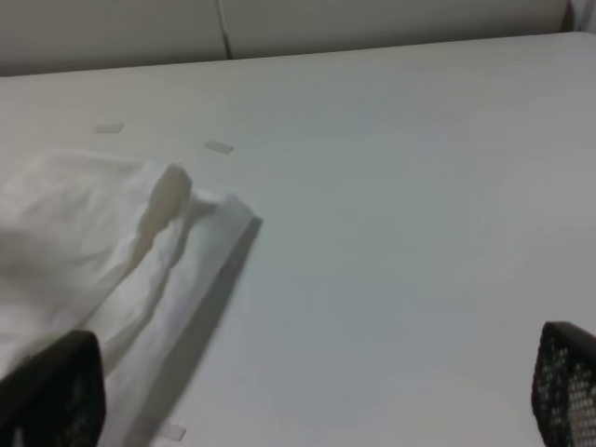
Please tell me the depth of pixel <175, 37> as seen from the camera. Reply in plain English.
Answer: It's roughly 0.648 m from the lens.
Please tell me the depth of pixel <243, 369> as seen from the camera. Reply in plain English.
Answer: It's roughly 0.374 m from the lens.
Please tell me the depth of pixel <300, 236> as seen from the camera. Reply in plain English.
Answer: It's roughly 0.449 m from the lens.
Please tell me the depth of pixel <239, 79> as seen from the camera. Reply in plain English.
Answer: It's roughly 0.609 m from the lens.
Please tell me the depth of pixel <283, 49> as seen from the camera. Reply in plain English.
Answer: It's roughly 0.662 m from the lens.
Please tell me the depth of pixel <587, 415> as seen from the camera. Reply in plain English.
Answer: It's roughly 0.102 m from the lens.
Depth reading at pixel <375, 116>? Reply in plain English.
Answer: 0.542 m or so.
